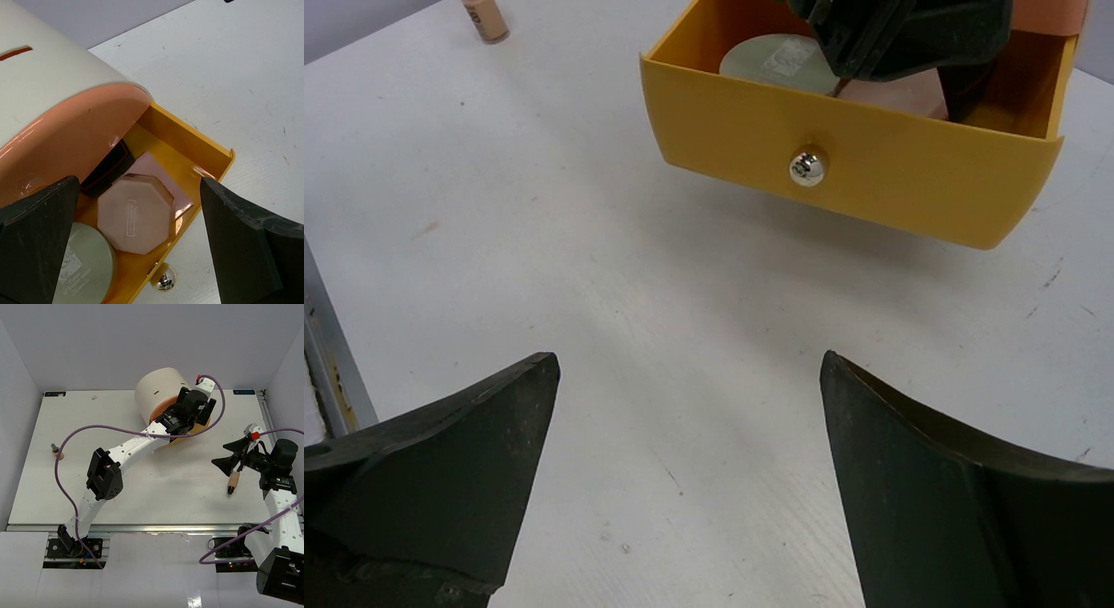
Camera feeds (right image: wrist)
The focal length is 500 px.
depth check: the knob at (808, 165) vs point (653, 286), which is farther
point (653, 286)
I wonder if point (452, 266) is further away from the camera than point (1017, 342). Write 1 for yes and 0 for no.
1
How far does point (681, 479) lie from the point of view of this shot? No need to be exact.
332mm
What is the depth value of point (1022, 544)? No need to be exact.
57mm
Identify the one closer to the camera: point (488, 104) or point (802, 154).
point (802, 154)
